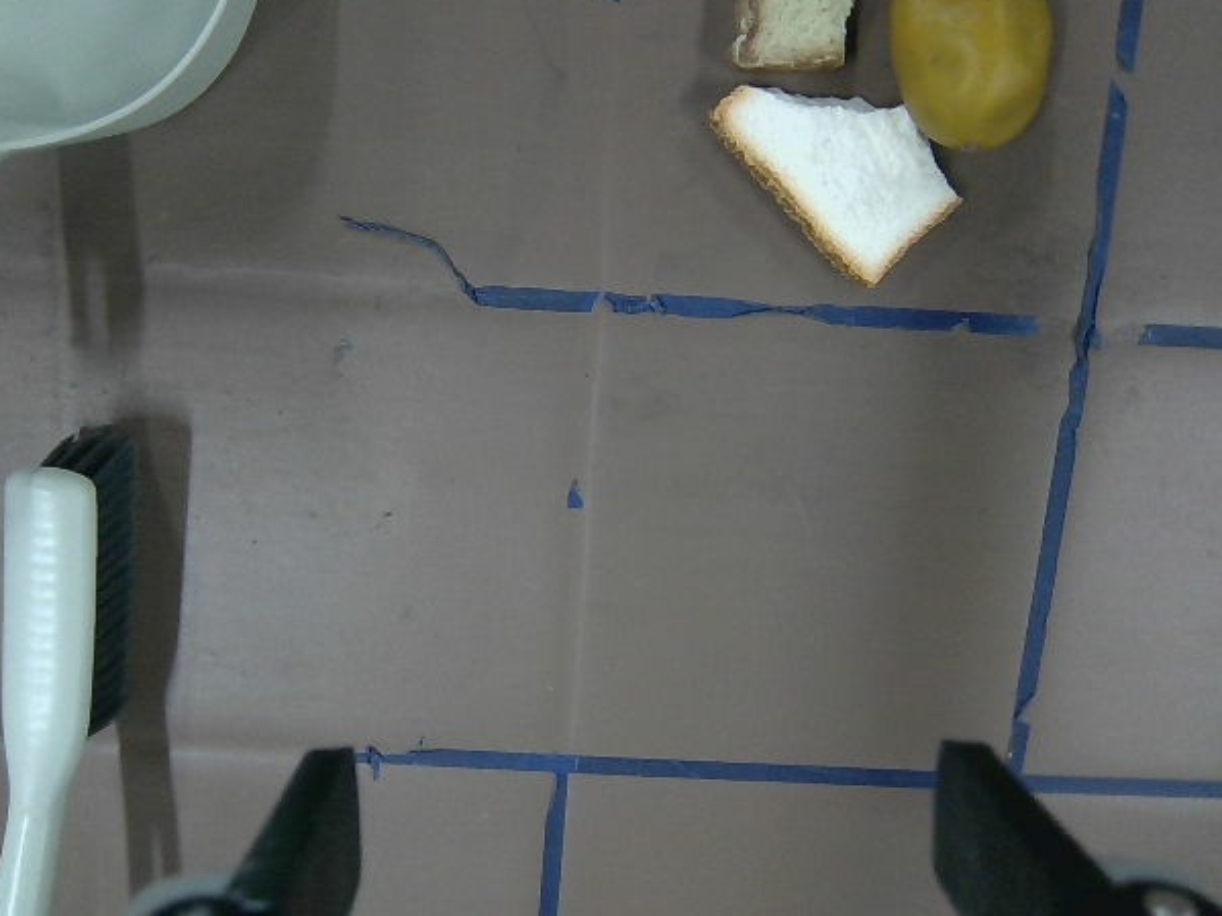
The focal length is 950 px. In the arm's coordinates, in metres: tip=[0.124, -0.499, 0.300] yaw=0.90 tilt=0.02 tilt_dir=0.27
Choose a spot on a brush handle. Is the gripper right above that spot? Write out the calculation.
Brush handle: pixel (49, 519)
Going straight down, the gripper lands at: (589, 467)
Gap right in the image: about -0.233 m
Gap up in the image: about -0.007 m
Image right, in the arm's axes = (cos(yaw), sin(yaw)) = (cos(0.90), sin(0.90)) = (0.622, 0.783)
Image up, in the arm's axes = (-sin(yaw), cos(yaw)) = (-0.783, 0.622)
Move = gap right * image right + gap up * image up = -0.233 * (0.622, 0.783) + (-0.007) * (-0.783, 0.622) = (-0.139, -0.187) m
Goal = tip + move = (0.124, -0.499) + (-0.139, -0.187) = (-0.015, -0.686) m
Distance to move = sqrt((-0.139)^2 + (-0.187)^2) = 0.233 m
Lined up (within 0.02 m)? 0.233 >= 0.02, so no
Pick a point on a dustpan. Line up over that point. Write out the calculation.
Dustpan: pixel (54, 39)
Going straight down, the gripper lands at: (589, 467)
Gap right in the image: about -0.237 m
Gap up in the image: about 0.202 m
Image right, in the arm's axes = (cos(yaw), sin(yaw)) = (cos(0.90), sin(0.90)) = (0.622, 0.783)
Image up, in the arm's axes = (-sin(yaw), cos(yaw)) = (-0.783, 0.622)
Move = gap right * image right + gap up * image up = -0.237 * (0.622, 0.783) + 0.202 * (-0.783, 0.622) = (-0.306, -0.060) m
Goal = tip + move = (0.124, -0.499) + (-0.306, -0.060) = (-0.182, -0.559) m
Distance to move = sqrt((-0.306)^2 + (-0.060)^2) = 0.312 m
Lined up already (within 0.02 m)? 0.312 >= 0.02, so no
